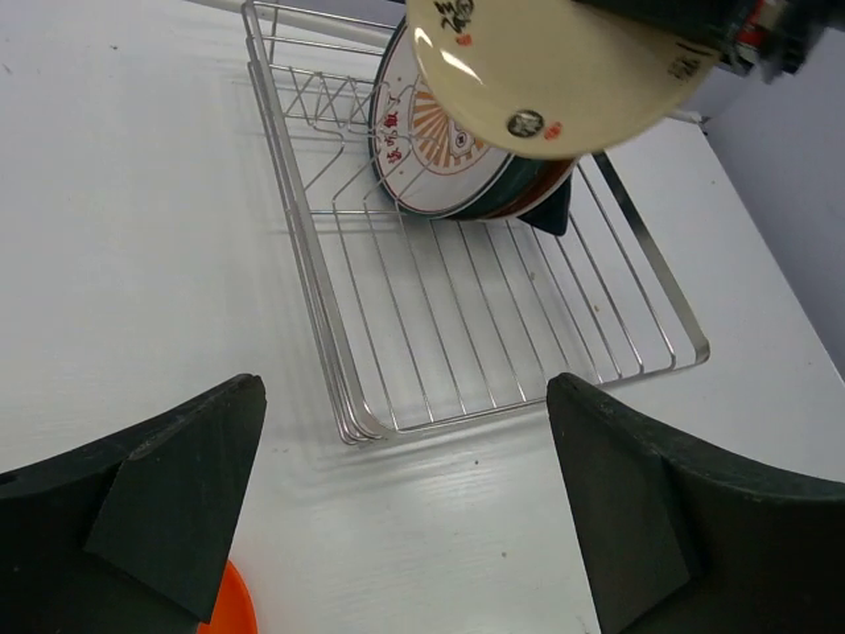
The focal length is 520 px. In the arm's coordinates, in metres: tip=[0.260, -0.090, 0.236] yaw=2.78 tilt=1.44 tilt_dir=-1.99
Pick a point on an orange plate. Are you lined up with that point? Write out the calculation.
Orange plate: at (233, 614)
Where the gripper would land if lowered vertically: (279, 517)
Gap right in the image ~ -0.019 m
Gap up in the image ~ -0.056 m
Image right, in the arm's axes = (cos(yaw), sin(yaw)) = (cos(2.78), sin(2.78)) = (-0.935, 0.354)
Image up, in the arm's axes = (-sin(yaw), cos(yaw)) = (-0.354, -0.935)
Move = gap right * image right + gap up * image up = -0.019 * (-0.935, 0.354) + (-0.056) * (-0.354, -0.935) = (0.038, 0.046) m
Goal = tip + move = (0.260, -0.090) + (0.038, 0.046) = (0.298, -0.044) m
Length of the move = sqrt(0.038**2 + 0.046**2) = 0.060 m
Lined up (within 0.02 m)? 0.060 >= 0.02, so no
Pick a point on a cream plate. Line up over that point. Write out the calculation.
Cream plate: at (547, 78)
Where the gripper would land if lowered vertically: (279, 517)
Gap right in the image ~ 0.066 m
Gap up in the image ~ 0.166 m
Image right, in the arm's axes = (cos(yaw), sin(yaw)) = (cos(2.78), sin(2.78)) = (-0.935, 0.354)
Image up, in the arm's axes = (-sin(yaw), cos(yaw)) = (-0.354, -0.935)
Move = gap right * image right + gap up * image up = 0.066 * (-0.935, 0.354) + 0.166 * (-0.354, -0.935) = (-0.120, -0.132) m
Goal = tip + move = (0.260, -0.090) + (-0.120, -0.132) = (0.140, -0.222) m
Length of the move = sqrt((-0.120)**2 + (-0.132)**2) = 0.178 m
Lined up already (within 0.02 m)? 0.178 >= 0.02, so no
